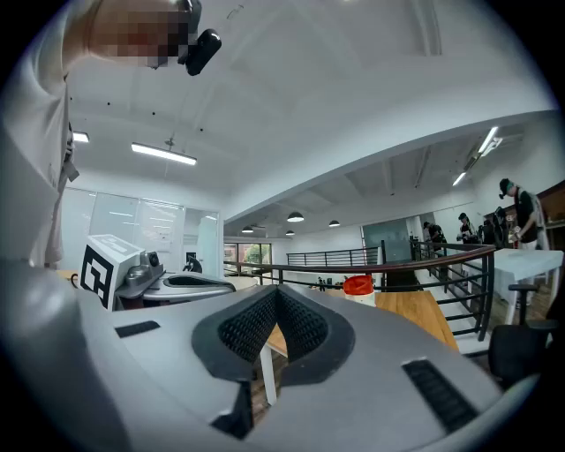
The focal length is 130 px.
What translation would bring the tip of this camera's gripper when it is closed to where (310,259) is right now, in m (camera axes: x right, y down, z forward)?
(2.011, 2.324, 8.052)

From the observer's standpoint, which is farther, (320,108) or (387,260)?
(387,260)

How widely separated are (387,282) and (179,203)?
7.673 m

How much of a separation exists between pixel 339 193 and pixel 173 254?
6.498 metres

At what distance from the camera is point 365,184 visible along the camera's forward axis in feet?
16.287

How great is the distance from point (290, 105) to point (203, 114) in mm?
1749

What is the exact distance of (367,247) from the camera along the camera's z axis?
6.335 metres

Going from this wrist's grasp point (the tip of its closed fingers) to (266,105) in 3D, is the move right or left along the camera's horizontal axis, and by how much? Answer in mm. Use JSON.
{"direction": "left", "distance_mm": 235}

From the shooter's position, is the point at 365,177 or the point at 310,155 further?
the point at 365,177

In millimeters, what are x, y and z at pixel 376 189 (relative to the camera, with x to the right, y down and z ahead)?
(4551, -1509, 5297)

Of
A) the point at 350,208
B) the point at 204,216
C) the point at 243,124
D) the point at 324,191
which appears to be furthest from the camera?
the point at 350,208

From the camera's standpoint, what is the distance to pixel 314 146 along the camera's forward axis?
182.9cm

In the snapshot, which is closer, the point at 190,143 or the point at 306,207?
the point at 190,143

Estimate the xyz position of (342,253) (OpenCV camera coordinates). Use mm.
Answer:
(3596, 1798, 6921)

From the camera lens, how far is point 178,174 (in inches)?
119.14

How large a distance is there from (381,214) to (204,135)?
7.741m

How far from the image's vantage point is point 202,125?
2296 mm

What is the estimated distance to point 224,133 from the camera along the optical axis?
2.610 metres

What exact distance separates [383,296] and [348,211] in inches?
262.09

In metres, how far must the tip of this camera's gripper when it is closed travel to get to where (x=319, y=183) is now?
1.983

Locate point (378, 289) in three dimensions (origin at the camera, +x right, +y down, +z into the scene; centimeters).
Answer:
(103.5, 70.2, 110.8)

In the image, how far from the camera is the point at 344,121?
4.917ft

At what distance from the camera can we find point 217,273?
3.336 metres

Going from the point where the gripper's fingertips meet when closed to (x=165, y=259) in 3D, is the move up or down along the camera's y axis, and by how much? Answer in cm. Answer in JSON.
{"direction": "down", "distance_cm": 84.0}

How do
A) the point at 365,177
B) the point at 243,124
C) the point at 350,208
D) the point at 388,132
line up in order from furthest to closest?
the point at 350,208
the point at 365,177
the point at 243,124
the point at 388,132

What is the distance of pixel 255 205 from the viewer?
2724mm

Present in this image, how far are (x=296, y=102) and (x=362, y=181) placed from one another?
4.112 m
